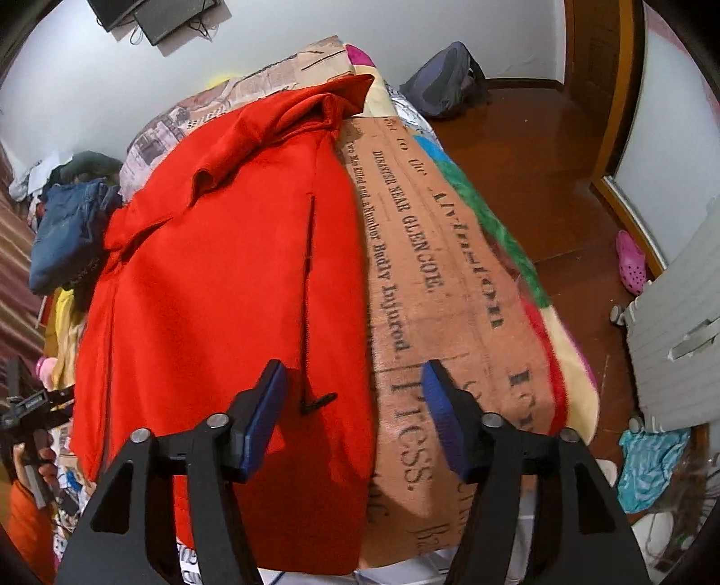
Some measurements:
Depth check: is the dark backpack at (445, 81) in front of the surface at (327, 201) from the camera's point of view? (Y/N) N
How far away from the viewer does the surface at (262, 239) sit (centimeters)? Around 17.1cm
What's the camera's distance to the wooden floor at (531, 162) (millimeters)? Around 879mm
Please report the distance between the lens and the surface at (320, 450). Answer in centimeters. Around 10.6cm
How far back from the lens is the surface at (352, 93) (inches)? Around 11.1in
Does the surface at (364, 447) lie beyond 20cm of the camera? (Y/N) N
